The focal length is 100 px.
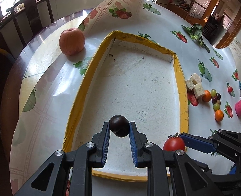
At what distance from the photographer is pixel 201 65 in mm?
300

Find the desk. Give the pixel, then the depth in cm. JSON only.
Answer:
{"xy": [44, 82], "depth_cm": 17.6}

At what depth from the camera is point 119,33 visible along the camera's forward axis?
0.749ft

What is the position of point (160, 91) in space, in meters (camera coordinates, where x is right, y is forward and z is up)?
(0.090, 0.221, 0.016)

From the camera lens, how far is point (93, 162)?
0.215ft

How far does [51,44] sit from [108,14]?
0.23m

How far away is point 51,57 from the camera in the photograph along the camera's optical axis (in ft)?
0.85

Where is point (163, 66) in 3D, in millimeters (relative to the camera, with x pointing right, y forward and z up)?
(115, 257, 84)

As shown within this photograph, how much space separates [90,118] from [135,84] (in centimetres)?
11.5

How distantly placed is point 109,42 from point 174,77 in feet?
0.60

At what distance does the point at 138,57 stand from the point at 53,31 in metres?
0.41

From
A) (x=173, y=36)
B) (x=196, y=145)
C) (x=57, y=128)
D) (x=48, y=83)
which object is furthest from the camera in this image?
(x=173, y=36)

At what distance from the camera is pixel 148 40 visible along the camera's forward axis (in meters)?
0.24

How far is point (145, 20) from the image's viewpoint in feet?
1.02

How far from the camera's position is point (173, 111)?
0.20 meters

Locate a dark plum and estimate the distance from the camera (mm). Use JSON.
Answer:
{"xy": [119, 126], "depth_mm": 110}

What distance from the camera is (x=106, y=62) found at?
229 mm

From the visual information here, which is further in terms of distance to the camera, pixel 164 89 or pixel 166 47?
pixel 166 47
